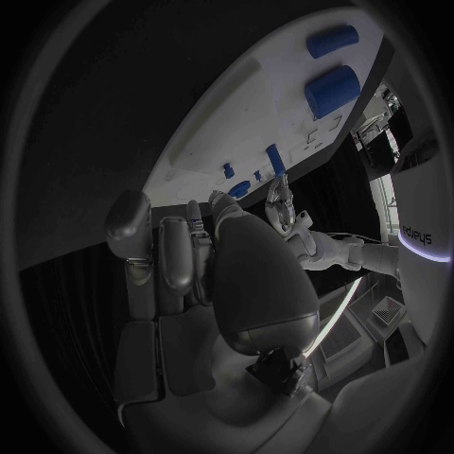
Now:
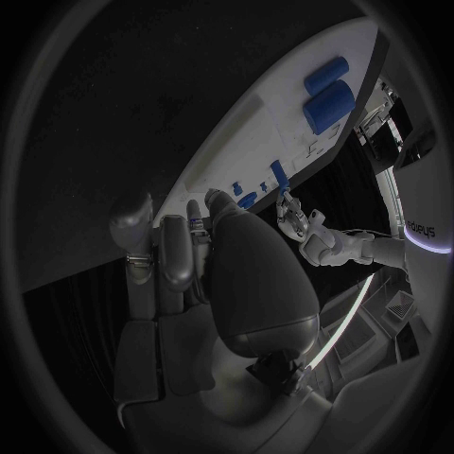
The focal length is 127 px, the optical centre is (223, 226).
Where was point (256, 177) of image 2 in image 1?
[250, 162]
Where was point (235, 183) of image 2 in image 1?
[227, 165]
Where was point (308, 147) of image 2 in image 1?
[307, 135]
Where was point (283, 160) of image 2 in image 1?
[280, 146]
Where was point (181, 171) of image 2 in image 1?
[165, 144]
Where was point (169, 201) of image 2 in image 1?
[153, 179]
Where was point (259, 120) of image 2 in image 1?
[257, 87]
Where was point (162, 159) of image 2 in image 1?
[143, 126]
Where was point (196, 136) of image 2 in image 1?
[183, 101]
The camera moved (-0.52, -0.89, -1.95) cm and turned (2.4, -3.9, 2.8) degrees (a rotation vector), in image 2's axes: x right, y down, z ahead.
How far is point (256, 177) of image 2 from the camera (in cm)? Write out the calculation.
In image 1: (250, 162)
Lens distortion: too large to triangulate
Depth ≈ 21.0 cm
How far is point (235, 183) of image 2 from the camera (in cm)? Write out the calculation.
In image 1: (227, 165)
Lens distortion: too large to triangulate
Depth ≈ 18.6 cm
